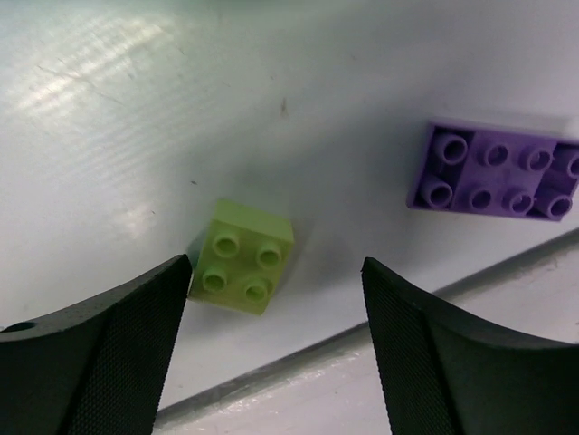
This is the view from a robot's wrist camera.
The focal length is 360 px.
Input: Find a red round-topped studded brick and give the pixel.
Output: I can't find the red round-topped studded brick in this picture.
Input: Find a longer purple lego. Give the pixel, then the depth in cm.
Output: 497,169, 12.5cm
